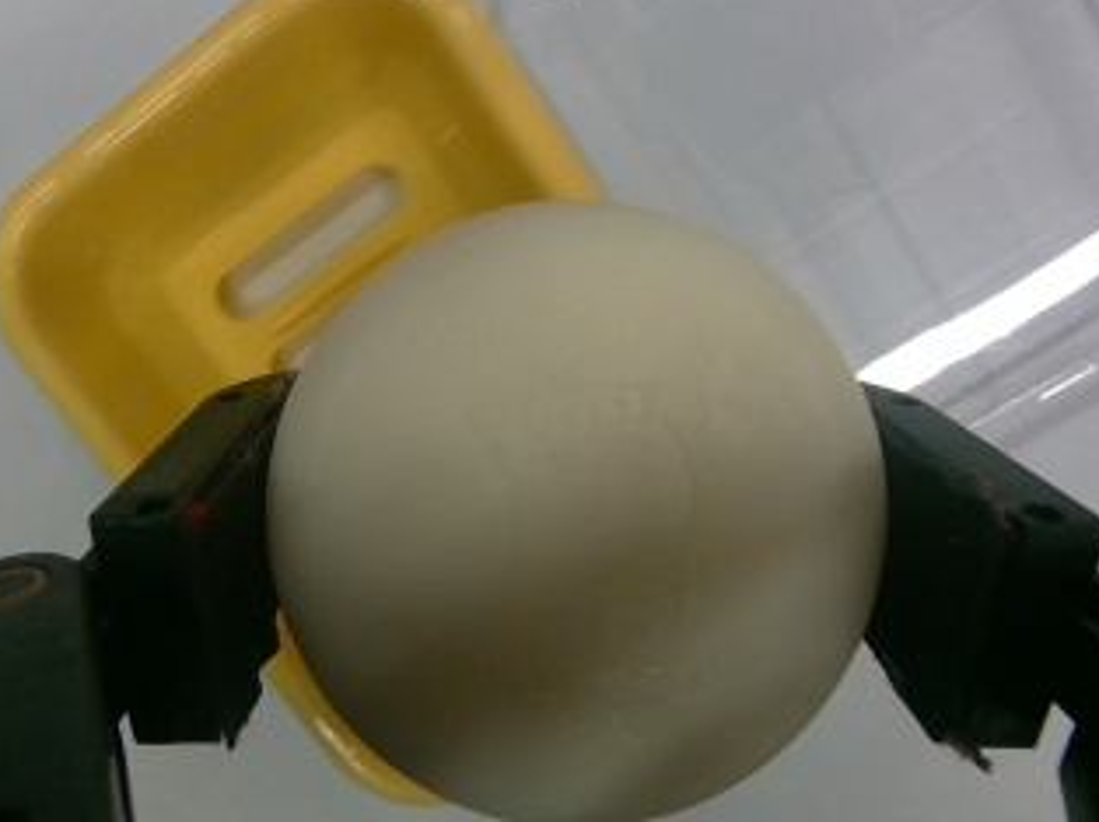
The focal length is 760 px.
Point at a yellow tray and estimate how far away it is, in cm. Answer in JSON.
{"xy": [344, 124], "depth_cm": 13.6}
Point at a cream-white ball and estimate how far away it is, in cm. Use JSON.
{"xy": [575, 463], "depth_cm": 6.2}
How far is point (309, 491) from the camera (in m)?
0.069
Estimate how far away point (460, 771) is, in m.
0.069
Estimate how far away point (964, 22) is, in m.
0.141
